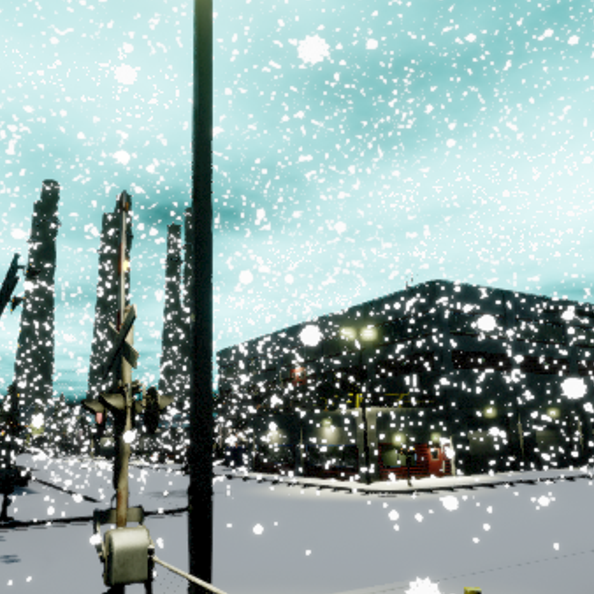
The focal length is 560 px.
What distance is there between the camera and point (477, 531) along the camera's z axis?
19826 millimetres

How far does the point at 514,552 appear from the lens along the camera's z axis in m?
16.3

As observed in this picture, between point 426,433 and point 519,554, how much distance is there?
2565cm

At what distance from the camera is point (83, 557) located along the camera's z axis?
15941 millimetres

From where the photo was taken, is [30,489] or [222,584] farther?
[30,489]

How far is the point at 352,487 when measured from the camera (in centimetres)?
3380

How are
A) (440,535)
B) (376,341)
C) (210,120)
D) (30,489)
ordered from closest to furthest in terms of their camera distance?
(210,120)
(440,535)
(30,489)
(376,341)

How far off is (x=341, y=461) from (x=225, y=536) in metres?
22.3

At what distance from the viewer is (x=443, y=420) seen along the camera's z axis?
42578 millimetres

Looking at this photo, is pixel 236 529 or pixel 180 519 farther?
pixel 180 519

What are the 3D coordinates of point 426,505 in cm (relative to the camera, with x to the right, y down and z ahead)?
(609, 1001, 2733)

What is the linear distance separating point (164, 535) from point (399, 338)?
32.1 meters

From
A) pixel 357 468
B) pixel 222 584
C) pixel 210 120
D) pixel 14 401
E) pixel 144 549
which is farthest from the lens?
pixel 357 468

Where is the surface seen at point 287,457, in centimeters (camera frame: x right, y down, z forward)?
(-93, 1339, 4654)

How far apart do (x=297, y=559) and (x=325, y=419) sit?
88.6 feet

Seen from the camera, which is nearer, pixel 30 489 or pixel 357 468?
pixel 357 468

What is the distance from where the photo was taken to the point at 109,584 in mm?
7910

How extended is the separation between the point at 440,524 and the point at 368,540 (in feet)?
14.4

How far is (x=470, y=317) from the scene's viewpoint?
47.0 m

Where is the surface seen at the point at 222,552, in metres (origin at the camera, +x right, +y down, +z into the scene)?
(-2.26, 7.63, 16.56)

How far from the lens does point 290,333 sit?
62.9m

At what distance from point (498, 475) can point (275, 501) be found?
2032 centimetres

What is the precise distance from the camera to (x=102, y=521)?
27.6 ft
